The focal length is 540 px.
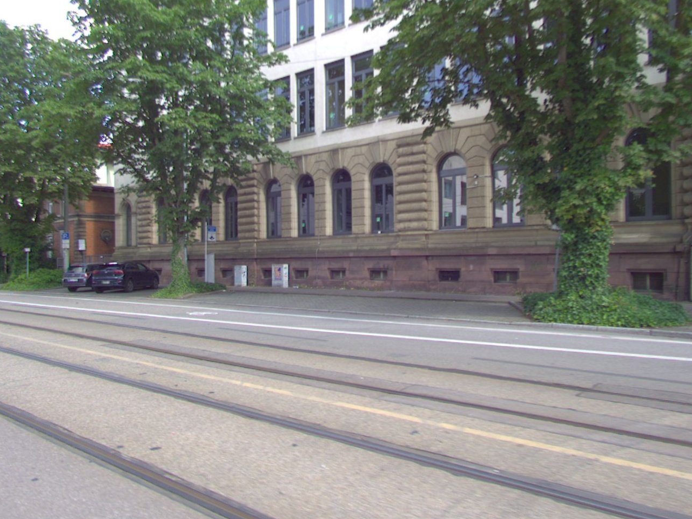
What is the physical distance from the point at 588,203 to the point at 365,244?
12165 millimetres

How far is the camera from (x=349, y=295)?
21.1m

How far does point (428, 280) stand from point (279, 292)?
6.57 m

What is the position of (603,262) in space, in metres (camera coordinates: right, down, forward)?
(5.79, 0.05, 12.34)

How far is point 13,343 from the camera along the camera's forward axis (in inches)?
379

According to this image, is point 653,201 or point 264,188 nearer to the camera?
point 653,201

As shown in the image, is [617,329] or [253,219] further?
[253,219]

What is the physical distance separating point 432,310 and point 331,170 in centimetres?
1101

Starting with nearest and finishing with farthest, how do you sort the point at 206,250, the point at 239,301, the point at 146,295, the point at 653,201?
the point at 653,201, the point at 239,301, the point at 146,295, the point at 206,250

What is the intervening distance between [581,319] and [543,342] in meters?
2.70

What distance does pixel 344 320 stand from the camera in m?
13.6

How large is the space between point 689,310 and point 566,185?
386 centimetres

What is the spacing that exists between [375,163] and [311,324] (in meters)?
12.3

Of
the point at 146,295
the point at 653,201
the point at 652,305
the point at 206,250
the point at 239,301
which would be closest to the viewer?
the point at 652,305

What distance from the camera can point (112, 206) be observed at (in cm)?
4394

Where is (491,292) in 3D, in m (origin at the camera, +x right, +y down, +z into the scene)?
(5.24, 1.16, 19.72)

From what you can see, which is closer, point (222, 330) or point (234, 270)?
point (222, 330)

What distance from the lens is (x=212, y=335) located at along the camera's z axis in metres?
10.8

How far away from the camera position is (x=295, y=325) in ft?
40.7

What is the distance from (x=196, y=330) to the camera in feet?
38.2

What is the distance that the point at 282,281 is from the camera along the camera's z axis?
84.6ft

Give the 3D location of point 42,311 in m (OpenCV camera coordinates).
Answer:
(-9.56, 1.59, 16.68)

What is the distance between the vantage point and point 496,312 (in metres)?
14.8
